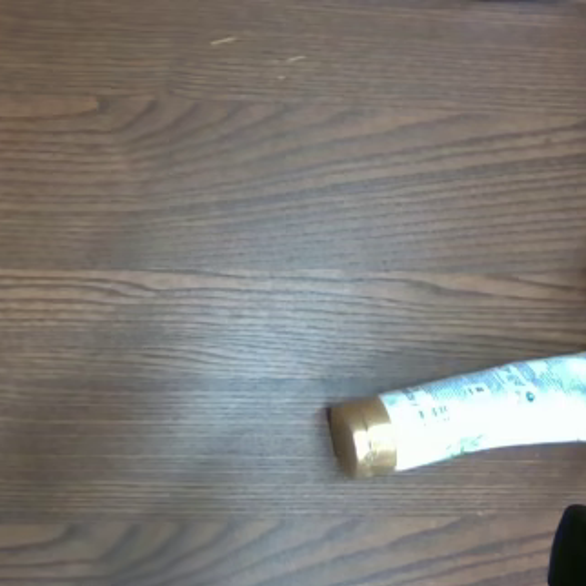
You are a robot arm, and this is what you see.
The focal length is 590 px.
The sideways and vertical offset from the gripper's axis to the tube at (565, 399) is 20.7 centimetres right and 12.6 centimetres down.
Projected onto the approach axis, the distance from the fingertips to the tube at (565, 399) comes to 23.6 centimetres.
